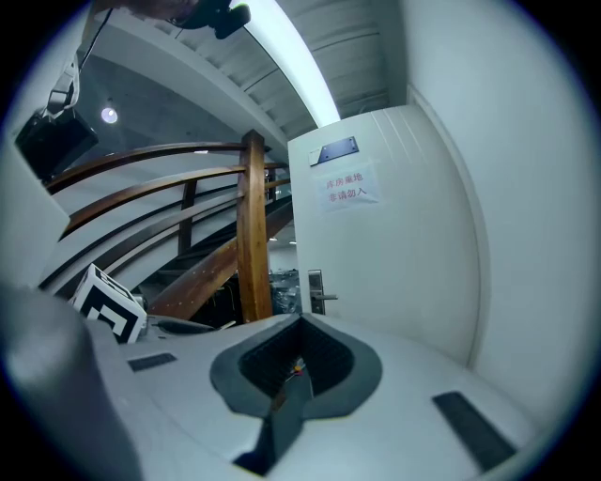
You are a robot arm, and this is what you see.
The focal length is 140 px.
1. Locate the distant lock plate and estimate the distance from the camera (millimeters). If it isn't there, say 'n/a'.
<315, 290>, 678 millimeters
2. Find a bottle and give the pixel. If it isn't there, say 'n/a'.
n/a
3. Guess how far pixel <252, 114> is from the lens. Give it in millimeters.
832
